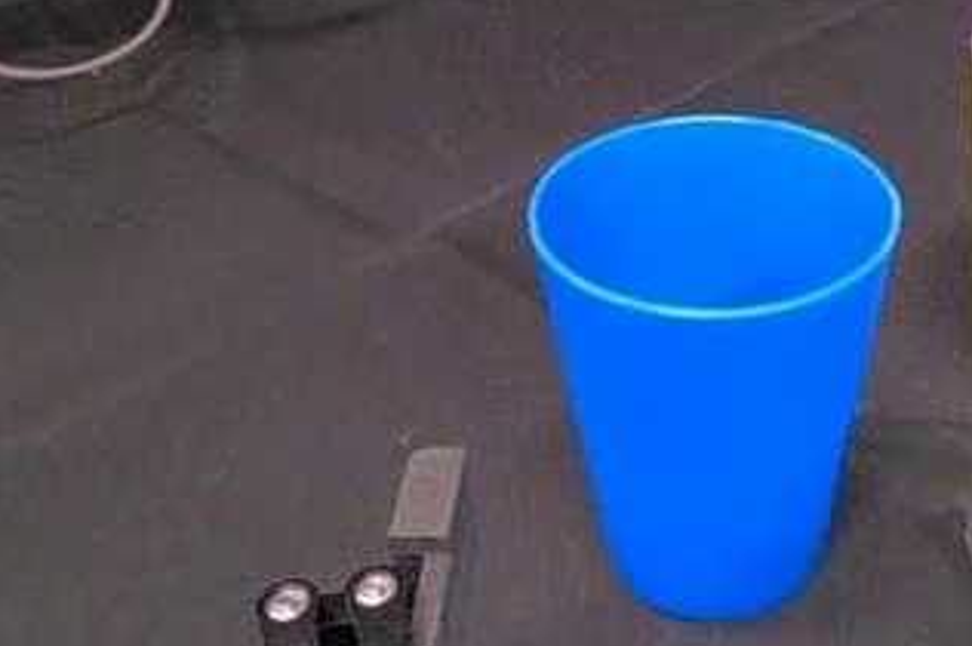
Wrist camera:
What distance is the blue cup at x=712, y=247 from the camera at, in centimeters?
approximately 24.5cm
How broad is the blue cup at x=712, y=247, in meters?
approximately 0.050m
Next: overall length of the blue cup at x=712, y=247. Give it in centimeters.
approximately 9.4cm
